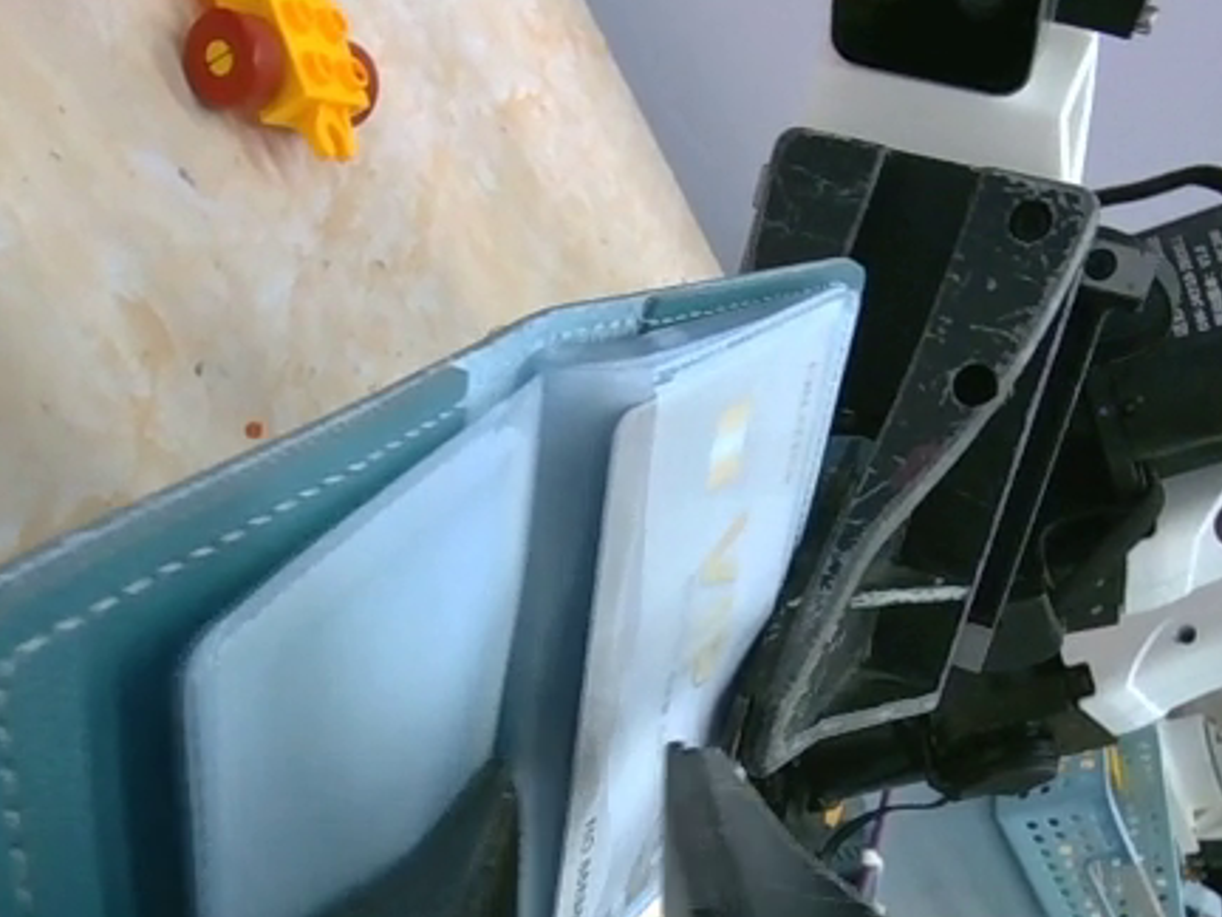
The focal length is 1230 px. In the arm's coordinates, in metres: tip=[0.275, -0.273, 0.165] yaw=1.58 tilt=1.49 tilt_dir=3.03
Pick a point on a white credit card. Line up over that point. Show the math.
White credit card: pixel (714, 451)
Spot straight below the gripper: (594, 781)
Error right in the image ≈ -0.012 m, ignoring height (the point only appears right of the landing spot because of the viewpoint)
Error up in the image ≈ 0.032 m
Image right, in the arm's axes = (cos(yaw), sin(yaw)) = (cos(1.58), sin(1.58)) = (-0.009, 1.000)
Image up, in the arm's axes = (-sin(yaw), cos(yaw)) = (-1.000, -0.009)
Move = error right · image right + error up · image up = -0.012 · (-0.009, 1.000) + 0.032 · (-1.000, -0.009) = (-0.032, -0.012) m
Target = tip + move = (0.275, -0.273) + (-0.032, -0.012) = (0.243, -0.285) m
Length of the move = √((-0.032)² + (-0.012)²) = 0.034 m
Lined up before the move (within 0.02 m)? 0.034 ≥ 0.02, so no
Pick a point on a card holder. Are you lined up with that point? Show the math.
Card holder: pixel (57, 641)
Spot straight below the gripper: (594, 781)
Error right in the image ≈ -0.076 m
Error up in the image ≈ -0.021 m, ignoring height (the point only appears above the landing spot because of the viewpoint)
Image right, in the arm's axes = (cos(yaw), sin(yaw)) = (cos(1.58), sin(1.58)) = (-0.009, 1.000)
Image up, in the arm's axes = (-sin(yaw), cos(yaw)) = (-1.000, -0.009)
Move = error right · image right + error up · image up = -0.076 · (-0.009, 1.000) + (-0.021) · (-1.000, -0.009) = (0.022, -0.076) m
Target = tip + move = (0.275, -0.273) + (0.022, -0.076) = (0.297, -0.349) m
Length of the move = √(0.022² + (-0.076)²) = 0.079 m
Lined up (within 0.02 m)? 0.079 ≥ 0.02, so no
